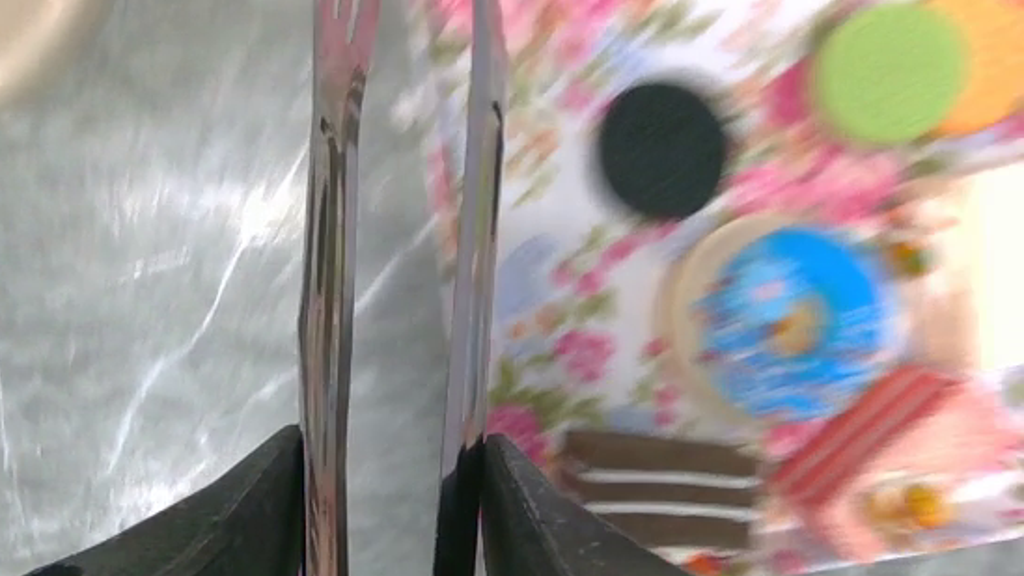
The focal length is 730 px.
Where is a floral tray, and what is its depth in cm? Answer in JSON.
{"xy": [722, 0], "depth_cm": 24.0}
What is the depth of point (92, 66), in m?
0.234
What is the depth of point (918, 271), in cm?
24.0
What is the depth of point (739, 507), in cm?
24.0
